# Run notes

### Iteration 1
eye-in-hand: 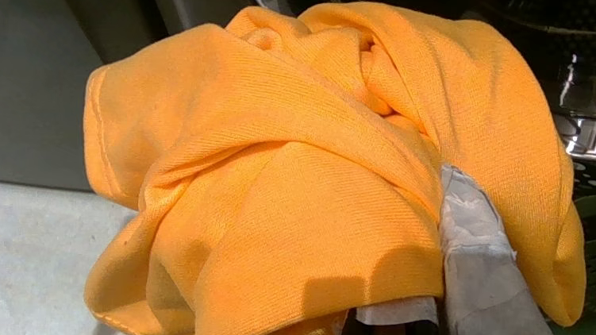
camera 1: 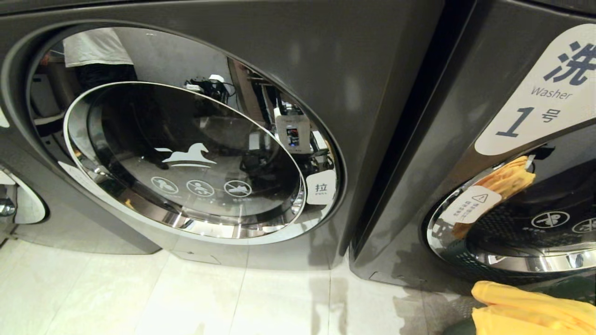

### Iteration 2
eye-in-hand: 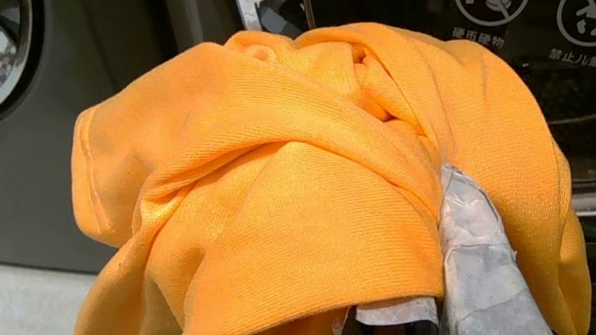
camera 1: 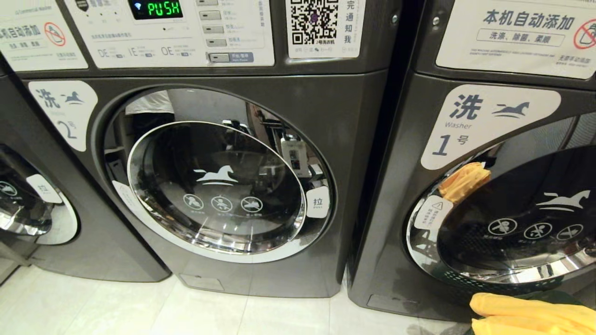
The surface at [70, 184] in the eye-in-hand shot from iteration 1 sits 31.0 in from the camera.
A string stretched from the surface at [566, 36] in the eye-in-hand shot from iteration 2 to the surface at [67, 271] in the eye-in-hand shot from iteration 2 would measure 30.7 in.
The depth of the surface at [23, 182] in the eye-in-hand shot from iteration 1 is 31.5 in.
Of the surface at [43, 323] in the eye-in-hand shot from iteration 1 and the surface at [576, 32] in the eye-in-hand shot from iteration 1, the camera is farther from the surface at [43, 323] in the eye-in-hand shot from iteration 1.
